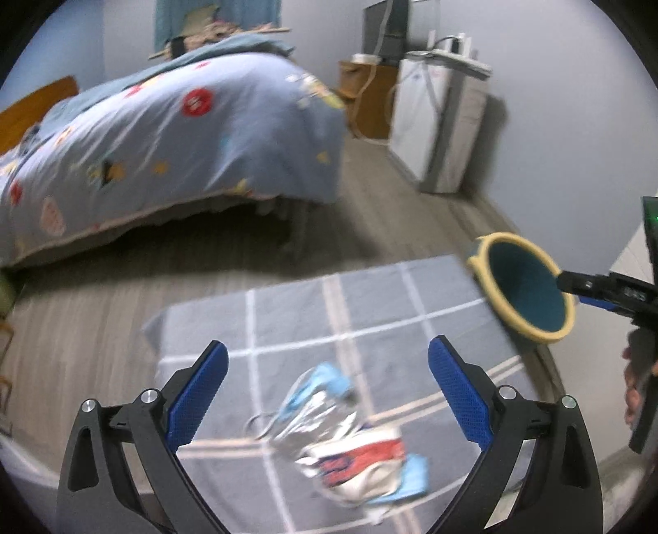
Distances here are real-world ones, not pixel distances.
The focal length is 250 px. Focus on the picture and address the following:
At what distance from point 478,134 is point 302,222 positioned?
90.6cm

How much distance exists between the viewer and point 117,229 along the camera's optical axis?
0.588m

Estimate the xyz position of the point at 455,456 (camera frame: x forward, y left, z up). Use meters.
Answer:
(0.223, -0.155, -0.229)

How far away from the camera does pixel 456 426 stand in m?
0.250

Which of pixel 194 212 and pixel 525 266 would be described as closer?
pixel 525 266

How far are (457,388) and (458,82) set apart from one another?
102.9 cm

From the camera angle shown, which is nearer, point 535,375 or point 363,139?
point 535,375

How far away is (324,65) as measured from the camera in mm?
2225

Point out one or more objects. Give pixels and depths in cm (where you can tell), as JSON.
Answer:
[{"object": "wood-look floor", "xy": [82, 312]}, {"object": "bed", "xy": [164, 135], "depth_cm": 44.4}, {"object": "wooden headboard", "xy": [36, 107]}, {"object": "checked grey rug", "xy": [370, 312], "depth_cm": 36.3}, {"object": "white cabinet", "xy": [436, 123], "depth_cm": 78.9}]

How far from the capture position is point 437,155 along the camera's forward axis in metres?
0.896

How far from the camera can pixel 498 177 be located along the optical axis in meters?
0.843

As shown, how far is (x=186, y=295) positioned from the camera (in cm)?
62.9

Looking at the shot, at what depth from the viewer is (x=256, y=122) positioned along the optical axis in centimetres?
47.2

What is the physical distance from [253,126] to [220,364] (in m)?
0.536

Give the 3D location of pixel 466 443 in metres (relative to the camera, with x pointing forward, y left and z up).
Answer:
(0.232, -0.174, -0.219)

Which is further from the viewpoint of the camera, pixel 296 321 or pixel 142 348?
pixel 142 348

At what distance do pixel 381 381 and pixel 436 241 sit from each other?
660mm

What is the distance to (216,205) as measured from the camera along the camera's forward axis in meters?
0.629
